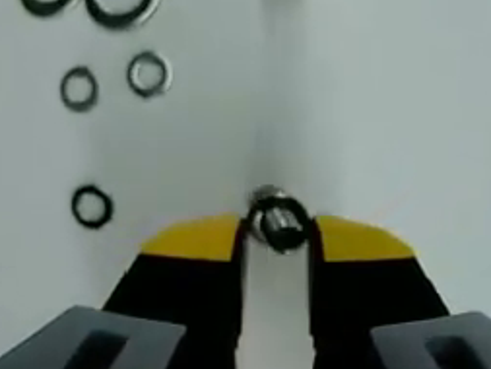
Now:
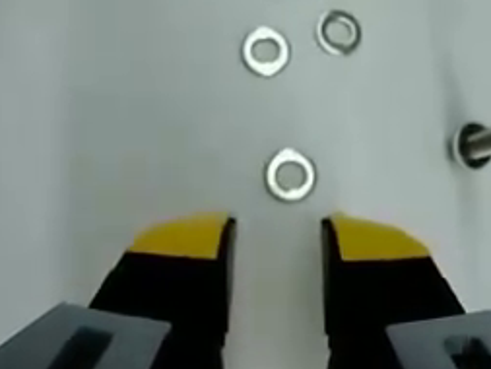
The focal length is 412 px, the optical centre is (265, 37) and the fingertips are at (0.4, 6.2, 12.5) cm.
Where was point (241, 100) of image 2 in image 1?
[57, 135]
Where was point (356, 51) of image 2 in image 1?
[161, 94]
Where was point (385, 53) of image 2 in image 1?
[194, 98]
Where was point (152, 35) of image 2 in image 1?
out of view
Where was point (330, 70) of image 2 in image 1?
[135, 113]
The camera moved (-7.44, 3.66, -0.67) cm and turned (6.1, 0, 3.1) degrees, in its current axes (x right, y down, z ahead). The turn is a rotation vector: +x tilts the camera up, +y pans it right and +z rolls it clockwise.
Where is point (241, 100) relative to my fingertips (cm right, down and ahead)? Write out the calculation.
In image 1: (57, 135)
Lens distortion: too large to triangulate
Depth ~ 15.2 cm
Right of the camera = (x - centre x) * depth / focal length = (241 - 265) * 15.2 / 412 = -0.9 cm
Down from the camera = (y - centre y) * depth / focal length = (100 - 37) * 15.2 / 412 = 2.3 cm
Offset = (right, down, depth) - fingertips = (-0.9, 2.3, 15.2) - (0.4, 6.2, 12.5) = (-1.3, -3.9, 2.7) cm
Between the fingers? no
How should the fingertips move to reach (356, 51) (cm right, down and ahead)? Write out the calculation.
In image 1: (161, 94)
Lens distortion: small
Corrected for the turn = (161, 94) rotated by (-6.1, 0, -3.1) degrees = (163, 145)
Shift in x = 163 - 356 = -193 px
Pixels from centre = 163 - 265 = -102 px
Depth = (focal length * move right - pixels from centre * move ahead) / shift = (412 * (-7.44) - (-102) * (-0.67)) / (-193) = (-3065.28 - 68.34) / (-193) = -3133.62 / (-193) = 16.2 cm
Right of the camera = (x - centre x) * depth / focal length = (356 - 265) * 16.2 / 412 = 3.6 cm
Down from the camera = (y - centre y) * depth / focal length = (51 - 37) * 16.2 / 412 = 0.6 cm
Offset = (right, down, depth) - fingertips = (3.6, 0.6, 16.2) - (0.4, 6.2, 12.5) = (3.2, -5.6, 3.7) cm
Between the fingers? no
